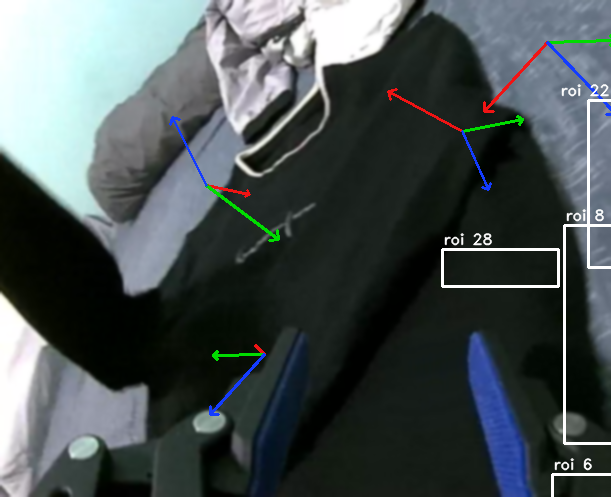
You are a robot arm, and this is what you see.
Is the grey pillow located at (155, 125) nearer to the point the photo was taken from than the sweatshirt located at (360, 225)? Nope
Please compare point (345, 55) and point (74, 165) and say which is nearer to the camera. Point (345, 55)
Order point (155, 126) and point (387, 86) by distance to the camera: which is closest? Point (387, 86)
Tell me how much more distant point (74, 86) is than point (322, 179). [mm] 854 mm
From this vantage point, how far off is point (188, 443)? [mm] 76 mm
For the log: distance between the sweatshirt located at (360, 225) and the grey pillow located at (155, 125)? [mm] 867 mm
